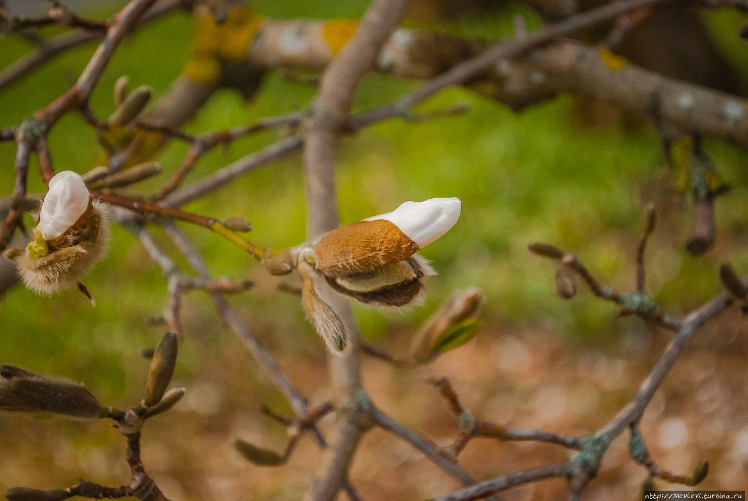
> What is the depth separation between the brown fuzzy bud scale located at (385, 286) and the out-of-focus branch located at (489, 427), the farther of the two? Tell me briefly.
Around 5.8cm, I think.
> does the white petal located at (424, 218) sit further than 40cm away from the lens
no
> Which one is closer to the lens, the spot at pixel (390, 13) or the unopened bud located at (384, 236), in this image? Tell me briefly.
It's the unopened bud located at (384, 236).
